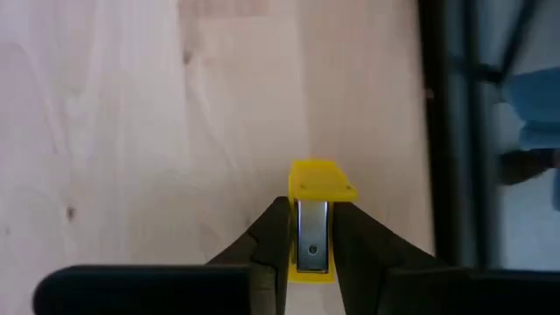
camera to pixel (103, 124) distance pls
A rough figure will do. Don't use digits.
=> One hundred fourteen millimetres.
camera to the yellow stapler at (312, 218) distance pls
A rough figure will do. Don't use digits.
=> Eighty-eight millimetres.
camera to pixel (68, 155) distance pls
A rough figure will do. Don't use digits.
=> One hundred thirteen millimetres.
camera to pixel (423, 123) distance pls
A rough figure will do. Don't use digits.
=> One hundred twenty-two millimetres.
camera to pixel (283, 54) distance pls
A rough figure will do. Don't use digits.
=> One hundred seventeen millimetres.
camera to pixel (128, 59) distance pls
A rough figure will do. Don't use digits.
=> One hundred fourteen millimetres.
